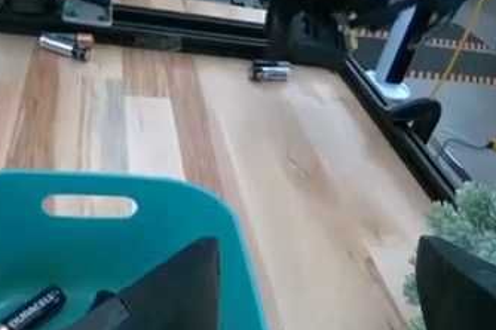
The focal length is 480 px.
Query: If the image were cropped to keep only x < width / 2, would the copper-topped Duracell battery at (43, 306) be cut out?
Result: no
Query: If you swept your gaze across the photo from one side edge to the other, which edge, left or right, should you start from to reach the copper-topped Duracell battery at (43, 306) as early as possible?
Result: left
